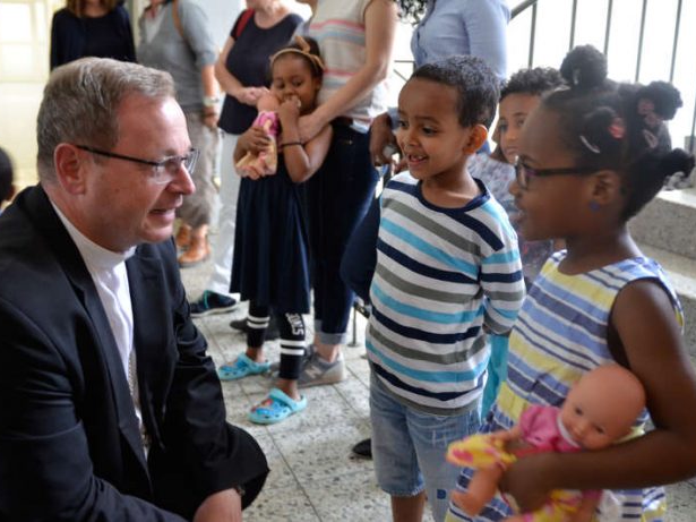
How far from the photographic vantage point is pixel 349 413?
2.77 meters

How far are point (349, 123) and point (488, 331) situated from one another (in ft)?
3.91

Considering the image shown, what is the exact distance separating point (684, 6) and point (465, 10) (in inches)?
86.8

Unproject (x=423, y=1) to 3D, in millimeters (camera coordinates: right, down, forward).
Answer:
(249, -851, 2406)

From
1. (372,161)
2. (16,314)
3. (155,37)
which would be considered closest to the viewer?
(16,314)

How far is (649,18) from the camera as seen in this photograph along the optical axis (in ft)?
13.9

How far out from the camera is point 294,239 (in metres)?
2.70

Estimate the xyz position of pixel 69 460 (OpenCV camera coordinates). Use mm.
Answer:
(-458, 328, 1201)

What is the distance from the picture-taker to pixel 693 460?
0.92m

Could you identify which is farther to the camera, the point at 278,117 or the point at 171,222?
the point at 278,117

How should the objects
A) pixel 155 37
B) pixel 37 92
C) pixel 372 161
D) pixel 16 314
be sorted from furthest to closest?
pixel 37 92 > pixel 155 37 > pixel 372 161 > pixel 16 314

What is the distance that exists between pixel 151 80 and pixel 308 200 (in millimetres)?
1405

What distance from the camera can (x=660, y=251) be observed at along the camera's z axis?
310 cm

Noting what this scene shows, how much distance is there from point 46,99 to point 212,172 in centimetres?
325

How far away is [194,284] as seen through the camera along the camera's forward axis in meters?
4.15

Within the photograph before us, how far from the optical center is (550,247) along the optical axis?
1946 mm

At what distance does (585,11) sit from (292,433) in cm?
292

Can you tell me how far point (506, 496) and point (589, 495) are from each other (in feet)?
0.37

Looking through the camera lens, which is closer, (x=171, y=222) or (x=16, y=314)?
(x=16, y=314)

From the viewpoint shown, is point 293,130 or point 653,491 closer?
point 653,491

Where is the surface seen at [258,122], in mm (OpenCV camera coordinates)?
(-317, -489, 2589)

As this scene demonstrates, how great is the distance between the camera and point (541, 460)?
3.20 feet

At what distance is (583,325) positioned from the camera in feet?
3.38
